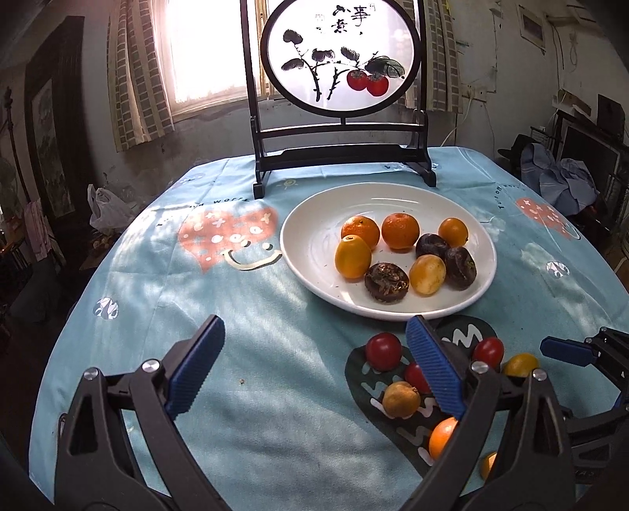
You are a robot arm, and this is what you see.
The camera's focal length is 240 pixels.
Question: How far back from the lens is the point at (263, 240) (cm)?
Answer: 31.5 cm.

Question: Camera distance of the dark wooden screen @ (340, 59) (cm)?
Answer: 34.8 cm.

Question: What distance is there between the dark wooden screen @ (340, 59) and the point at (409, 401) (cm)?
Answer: 50.7 cm.

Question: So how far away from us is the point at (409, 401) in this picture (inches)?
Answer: 5.2 in.

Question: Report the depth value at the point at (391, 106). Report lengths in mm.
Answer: 937 mm.

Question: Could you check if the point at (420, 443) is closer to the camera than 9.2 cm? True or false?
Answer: False.

